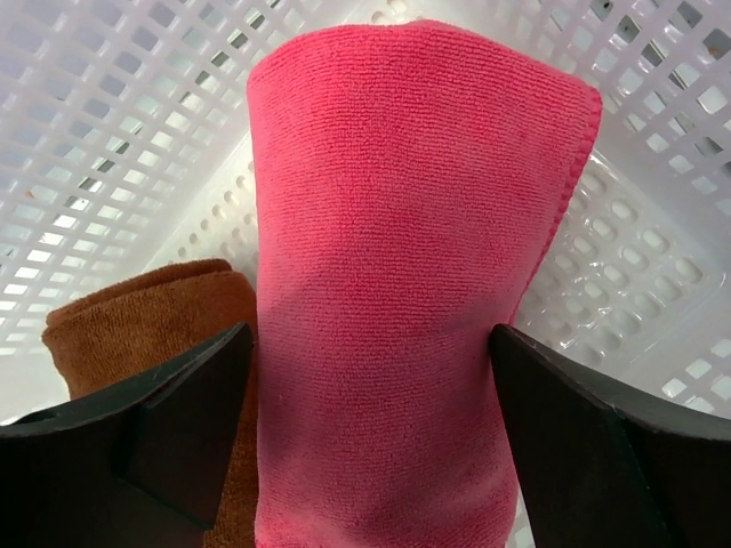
**would 20 mm of forward travel leave the gripper short of the rust-brown towel near x=128, y=328
(yes/no)**
No

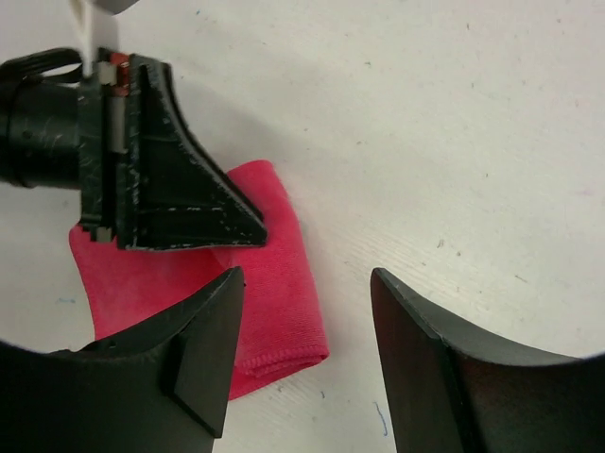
**would 100 mm of forward travel leave the gripper short of the pink towel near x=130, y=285
(yes/no)**
No

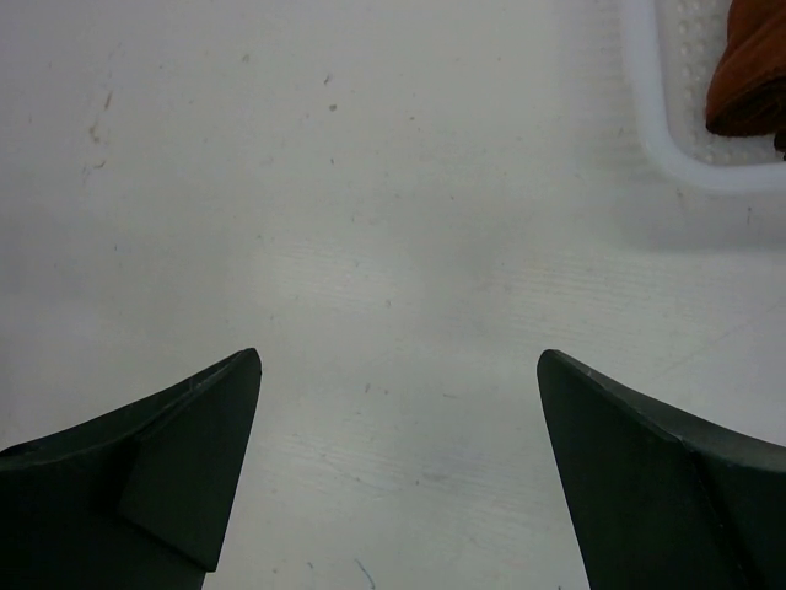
**would 300 mm of forward travel leave the gripper short of the rust-brown towel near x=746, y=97
(yes/no)**
No

